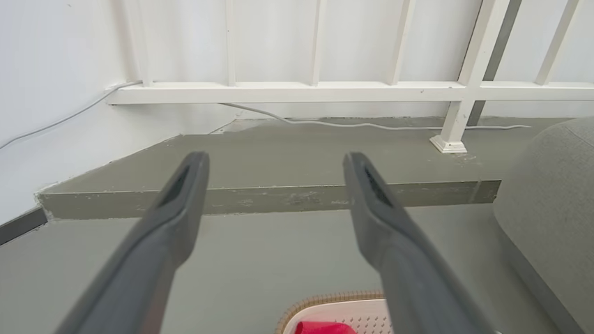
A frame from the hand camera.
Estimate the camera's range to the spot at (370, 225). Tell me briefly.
The estimated depth of the spot at (370, 225) from the camera is 8.7cm.
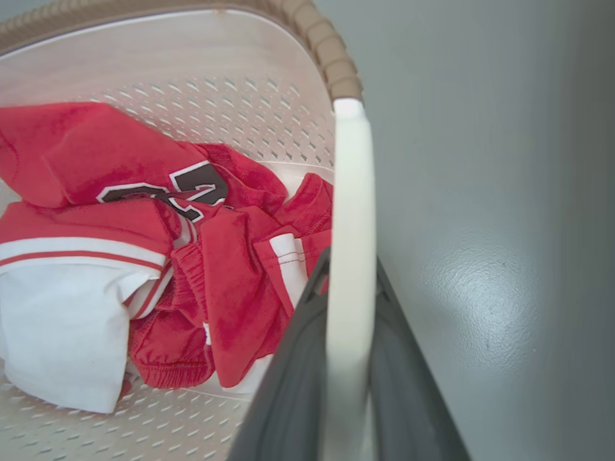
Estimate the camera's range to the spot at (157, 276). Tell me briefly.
The estimated depth of the spot at (157, 276) from the camera is 20.3cm.
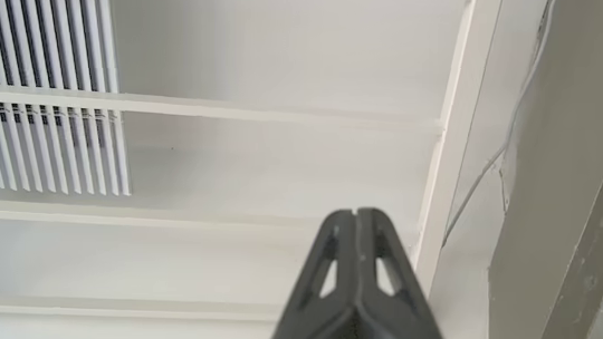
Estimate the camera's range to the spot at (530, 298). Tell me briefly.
The estimated depth of the spot at (530, 298) from the camera is 86.7cm.
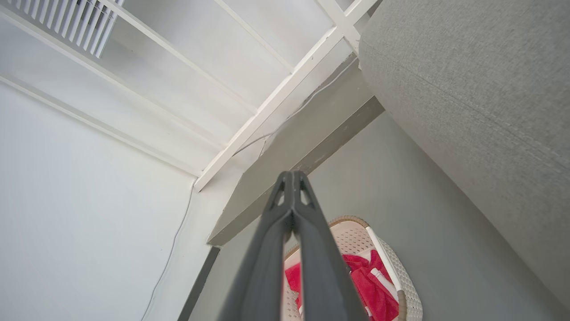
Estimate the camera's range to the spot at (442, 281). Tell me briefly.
The estimated depth of the spot at (442, 281) from the camera is 37.8cm.
